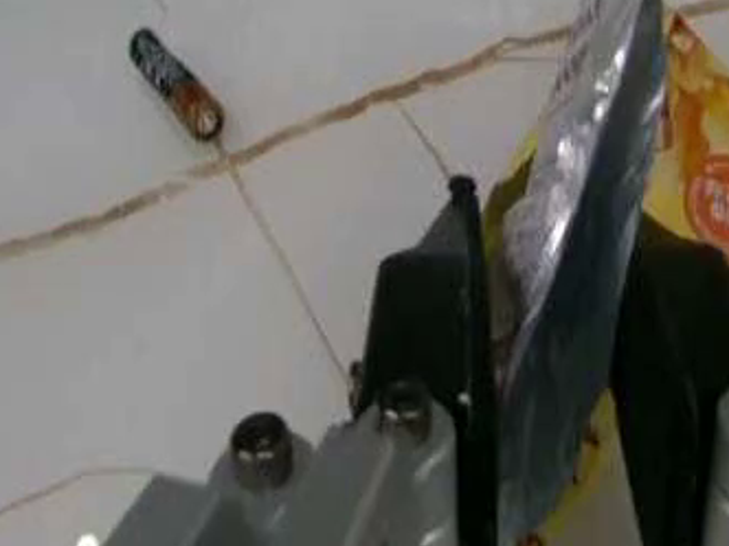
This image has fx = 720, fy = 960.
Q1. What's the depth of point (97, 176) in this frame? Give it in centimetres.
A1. ~21.3 cm

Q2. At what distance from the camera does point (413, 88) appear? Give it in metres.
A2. ~0.193 m

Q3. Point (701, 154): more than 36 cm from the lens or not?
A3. nope

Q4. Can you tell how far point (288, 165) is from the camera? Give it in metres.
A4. ~0.192 m

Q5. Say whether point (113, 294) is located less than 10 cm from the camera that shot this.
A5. nope

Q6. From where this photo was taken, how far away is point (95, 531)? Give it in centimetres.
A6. ~15.8 cm

